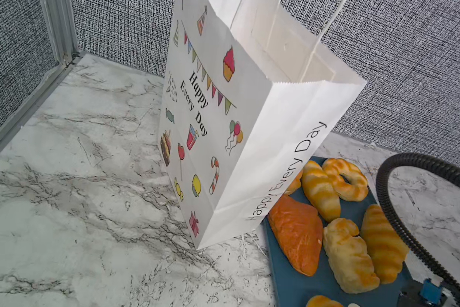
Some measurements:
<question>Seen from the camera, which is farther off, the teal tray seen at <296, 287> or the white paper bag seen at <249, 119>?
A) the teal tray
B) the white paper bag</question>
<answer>A) the teal tray</answer>
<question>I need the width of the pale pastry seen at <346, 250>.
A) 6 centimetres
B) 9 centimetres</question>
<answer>A) 6 centimetres</answer>
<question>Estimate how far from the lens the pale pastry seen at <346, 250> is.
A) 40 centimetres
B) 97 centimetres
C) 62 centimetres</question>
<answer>A) 40 centimetres</answer>
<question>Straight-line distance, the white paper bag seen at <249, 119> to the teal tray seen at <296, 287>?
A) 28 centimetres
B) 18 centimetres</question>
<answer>A) 28 centimetres</answer>
